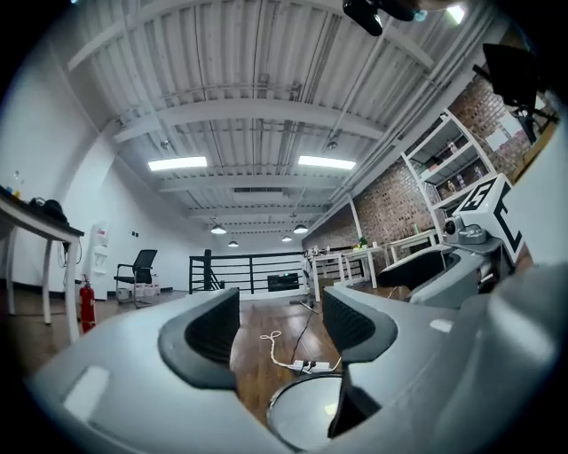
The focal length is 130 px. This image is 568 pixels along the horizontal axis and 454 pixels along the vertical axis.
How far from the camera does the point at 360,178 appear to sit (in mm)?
3303

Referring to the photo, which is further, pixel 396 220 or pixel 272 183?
pixel 272 183

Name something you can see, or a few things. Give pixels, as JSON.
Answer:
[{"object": "wastebasket", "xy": [305, 413]}]

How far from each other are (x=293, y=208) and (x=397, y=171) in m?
3.667

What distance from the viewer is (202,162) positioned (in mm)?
1979

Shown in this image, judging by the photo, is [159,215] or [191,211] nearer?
[159,215]

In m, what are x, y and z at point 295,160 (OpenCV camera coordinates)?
(0.321, -1.519, 2.981)

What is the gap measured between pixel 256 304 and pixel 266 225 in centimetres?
436.9

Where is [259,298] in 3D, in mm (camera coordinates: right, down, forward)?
(-482, 1576, 2586)

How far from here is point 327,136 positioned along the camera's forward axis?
2.350 meters

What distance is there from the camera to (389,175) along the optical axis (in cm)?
240.6

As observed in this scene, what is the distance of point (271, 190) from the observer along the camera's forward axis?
3814 millimetres

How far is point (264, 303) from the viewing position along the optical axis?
217.8 centimetres

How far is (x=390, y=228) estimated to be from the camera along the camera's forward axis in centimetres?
249.0

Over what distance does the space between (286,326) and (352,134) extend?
3.358m

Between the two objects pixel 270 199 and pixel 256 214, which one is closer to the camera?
pixel 270 199

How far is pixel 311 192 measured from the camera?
4.346 m

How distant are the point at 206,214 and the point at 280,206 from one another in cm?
287.4
